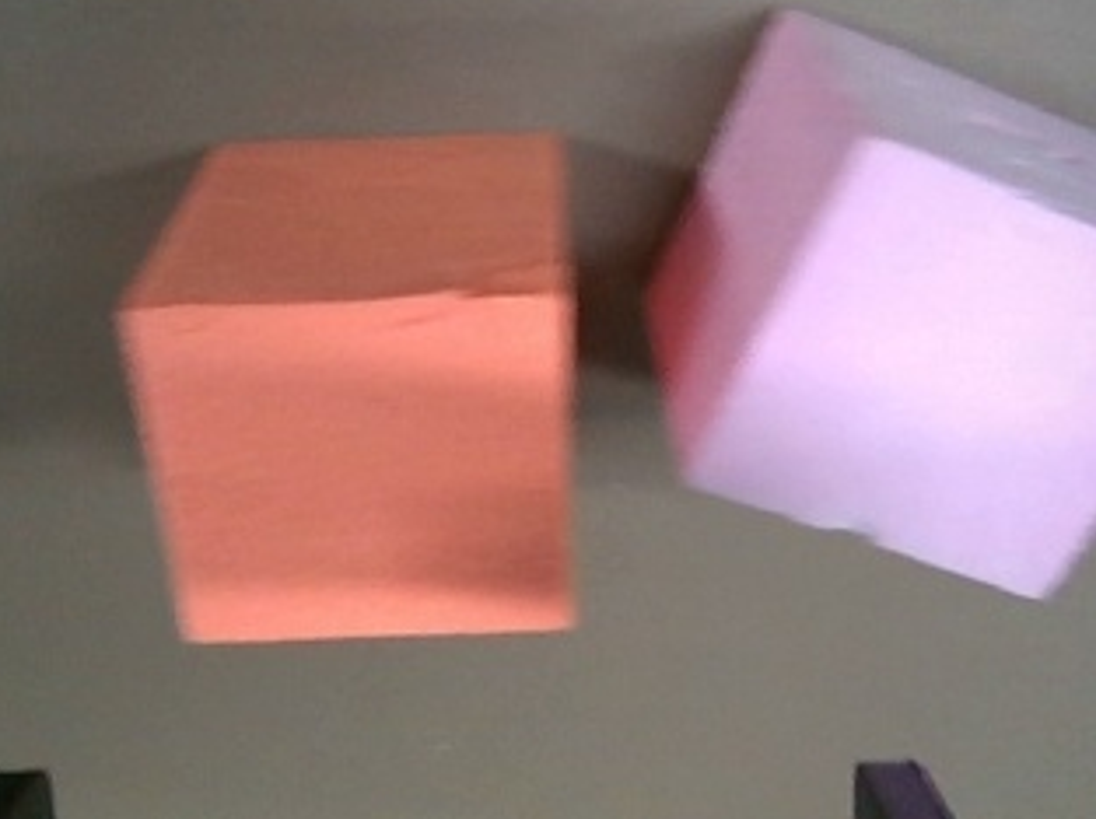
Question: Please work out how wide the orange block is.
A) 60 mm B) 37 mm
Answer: A) 60 mm

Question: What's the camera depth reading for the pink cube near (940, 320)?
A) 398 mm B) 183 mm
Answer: B) 183 mm

